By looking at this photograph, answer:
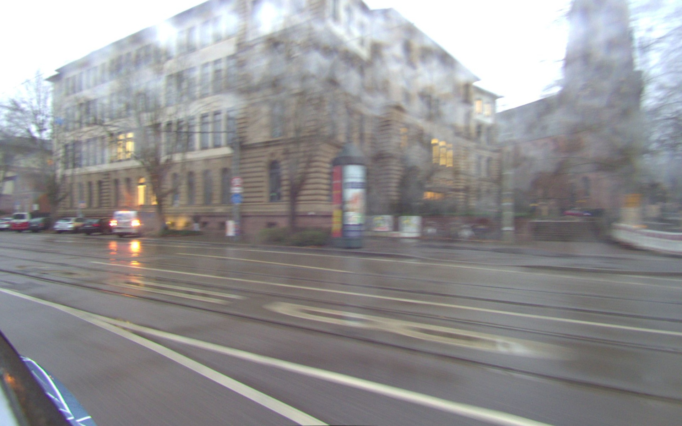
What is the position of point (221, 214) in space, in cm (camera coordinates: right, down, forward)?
(-950, 18, 2948)

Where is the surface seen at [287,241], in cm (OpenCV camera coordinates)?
(-250, 148, 1844)

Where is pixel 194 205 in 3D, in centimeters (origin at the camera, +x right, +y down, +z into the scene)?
(-1268, -56, 3175)

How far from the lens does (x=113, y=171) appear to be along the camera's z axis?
38.0 m

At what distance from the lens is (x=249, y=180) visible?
91.2ft

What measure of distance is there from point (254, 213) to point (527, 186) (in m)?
18.7

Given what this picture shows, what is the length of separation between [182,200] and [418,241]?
874 inches

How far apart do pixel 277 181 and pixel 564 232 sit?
73.6 ft

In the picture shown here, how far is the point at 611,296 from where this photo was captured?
19267 mm

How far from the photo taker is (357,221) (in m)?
17.2

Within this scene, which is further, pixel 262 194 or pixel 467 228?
pixel 262 194

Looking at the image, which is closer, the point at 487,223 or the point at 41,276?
the point at 41,276

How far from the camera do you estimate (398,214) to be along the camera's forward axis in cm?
2497

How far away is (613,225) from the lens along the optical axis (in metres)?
19.4

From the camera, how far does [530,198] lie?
21559 mm

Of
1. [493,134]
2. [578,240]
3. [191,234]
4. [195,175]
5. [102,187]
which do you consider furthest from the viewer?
[493,134]

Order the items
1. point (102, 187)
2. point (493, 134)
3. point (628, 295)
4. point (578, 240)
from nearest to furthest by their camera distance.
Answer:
point (628, 295) < point (578, 240) < point (102, 187) < point (493, 134)

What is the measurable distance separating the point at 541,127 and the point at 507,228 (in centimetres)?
1036

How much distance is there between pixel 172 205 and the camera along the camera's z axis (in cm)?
3373

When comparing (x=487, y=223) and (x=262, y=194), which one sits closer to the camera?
(x=487, y=223)

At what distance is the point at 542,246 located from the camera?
1889 cm

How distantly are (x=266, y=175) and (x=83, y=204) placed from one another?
23.4 meters

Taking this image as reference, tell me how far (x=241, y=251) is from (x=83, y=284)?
320 inches
